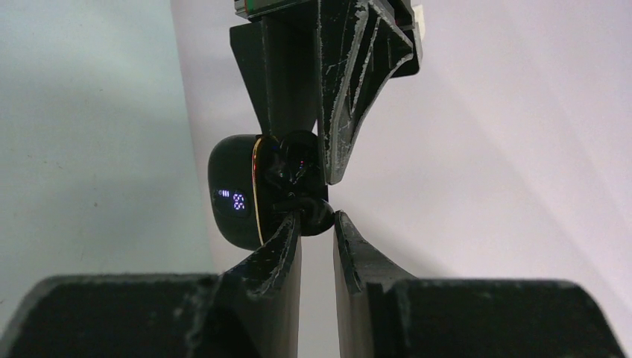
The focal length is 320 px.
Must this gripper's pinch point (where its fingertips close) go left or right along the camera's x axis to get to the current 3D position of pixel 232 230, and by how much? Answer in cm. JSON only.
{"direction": "left", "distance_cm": 3.8}

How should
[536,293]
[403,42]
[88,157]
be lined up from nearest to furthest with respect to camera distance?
1. [536,293]
2. [403,42]
3. [88,157]

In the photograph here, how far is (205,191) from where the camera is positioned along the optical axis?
631mm

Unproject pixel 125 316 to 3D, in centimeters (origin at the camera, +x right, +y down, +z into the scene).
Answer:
(-1.9, 1.4, 3.2)

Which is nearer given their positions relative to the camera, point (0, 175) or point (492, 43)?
point (0, 175)

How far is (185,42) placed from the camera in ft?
1.984

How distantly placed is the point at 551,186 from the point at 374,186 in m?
0.298

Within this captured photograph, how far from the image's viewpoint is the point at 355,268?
0.262ft

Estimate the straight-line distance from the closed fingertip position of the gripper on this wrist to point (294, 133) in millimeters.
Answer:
41

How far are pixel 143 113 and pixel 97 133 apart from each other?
103 mm

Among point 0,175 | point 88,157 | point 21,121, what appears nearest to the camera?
point 0,175

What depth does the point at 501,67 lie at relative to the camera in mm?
539

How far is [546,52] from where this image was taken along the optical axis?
1.728 feet

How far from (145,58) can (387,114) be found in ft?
1.340

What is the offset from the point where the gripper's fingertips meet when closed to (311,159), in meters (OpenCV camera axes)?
(-0.003, -0.027, 0.003)

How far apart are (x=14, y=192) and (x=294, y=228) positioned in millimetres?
311

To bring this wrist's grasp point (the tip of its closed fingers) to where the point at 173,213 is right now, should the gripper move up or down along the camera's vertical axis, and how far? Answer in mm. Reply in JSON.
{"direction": "down", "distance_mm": 37}

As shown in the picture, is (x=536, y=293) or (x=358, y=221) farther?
(x=358, y=221)

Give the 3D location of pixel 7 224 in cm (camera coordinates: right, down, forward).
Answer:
(-26.8, 3.8, 27.4)

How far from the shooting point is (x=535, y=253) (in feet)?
1.814

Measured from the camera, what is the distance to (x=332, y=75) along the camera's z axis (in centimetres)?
13.7

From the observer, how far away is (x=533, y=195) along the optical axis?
0.546 m

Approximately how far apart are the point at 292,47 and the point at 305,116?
3.6 centimetres

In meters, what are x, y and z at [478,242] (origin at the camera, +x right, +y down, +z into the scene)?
(0.284, 0.111, 0.567)

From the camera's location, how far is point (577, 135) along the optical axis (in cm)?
52.9

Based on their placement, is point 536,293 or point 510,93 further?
point 510,93

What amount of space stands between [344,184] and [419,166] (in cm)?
13.7
